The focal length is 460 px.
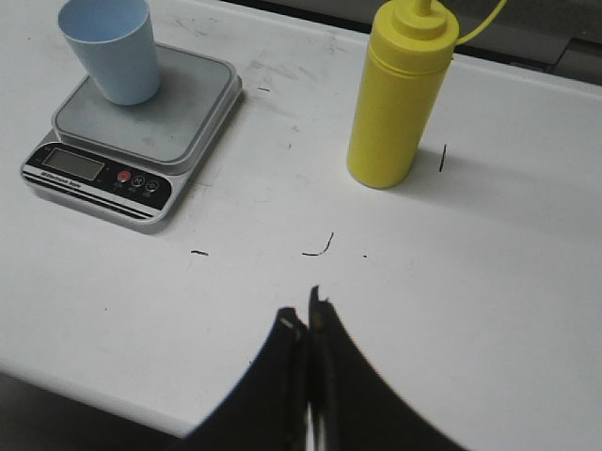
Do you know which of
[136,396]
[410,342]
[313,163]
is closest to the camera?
[136,396]

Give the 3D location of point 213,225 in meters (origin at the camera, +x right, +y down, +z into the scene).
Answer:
(-0.078, 0.010, 0.428)

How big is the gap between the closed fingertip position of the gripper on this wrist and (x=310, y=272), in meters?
0.292

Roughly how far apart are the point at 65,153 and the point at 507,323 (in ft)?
1.387

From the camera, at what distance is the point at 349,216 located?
440 mm

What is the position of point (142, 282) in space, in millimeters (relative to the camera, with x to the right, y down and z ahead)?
(-133, 58, 396)

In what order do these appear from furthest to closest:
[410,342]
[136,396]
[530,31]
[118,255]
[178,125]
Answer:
[530,31], [178,125], [118,255], [410,342], [136,396]

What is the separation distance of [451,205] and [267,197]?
0.583 feet

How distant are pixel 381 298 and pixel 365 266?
0.032m

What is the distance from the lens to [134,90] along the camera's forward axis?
430 millimetres

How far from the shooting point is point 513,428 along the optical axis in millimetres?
346

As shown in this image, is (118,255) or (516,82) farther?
(516,82)

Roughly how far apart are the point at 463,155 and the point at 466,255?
117 millimetres

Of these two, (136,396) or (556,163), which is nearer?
(136,396)

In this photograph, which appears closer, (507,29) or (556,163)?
(556,163)

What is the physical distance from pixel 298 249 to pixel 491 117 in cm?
26.9

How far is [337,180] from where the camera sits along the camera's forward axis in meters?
0.461

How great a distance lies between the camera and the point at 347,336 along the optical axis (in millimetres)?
96

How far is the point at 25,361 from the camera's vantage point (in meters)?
0.358

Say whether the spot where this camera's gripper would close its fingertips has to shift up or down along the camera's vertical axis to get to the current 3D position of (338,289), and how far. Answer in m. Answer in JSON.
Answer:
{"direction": "down", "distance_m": 0.033}

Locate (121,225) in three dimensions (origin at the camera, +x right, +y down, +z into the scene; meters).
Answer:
(-0.160, 0.009, 0.423)

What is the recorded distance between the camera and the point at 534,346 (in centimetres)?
37.9

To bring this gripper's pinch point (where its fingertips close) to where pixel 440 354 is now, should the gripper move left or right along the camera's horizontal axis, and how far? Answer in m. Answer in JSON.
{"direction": "right", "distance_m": 0.111}

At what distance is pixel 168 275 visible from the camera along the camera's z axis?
40.1cm

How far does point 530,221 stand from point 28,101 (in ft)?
1.737

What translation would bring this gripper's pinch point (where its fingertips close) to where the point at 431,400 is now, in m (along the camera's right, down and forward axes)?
(0.098, 0.110, 0.238)

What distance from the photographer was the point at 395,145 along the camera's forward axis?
0.404m
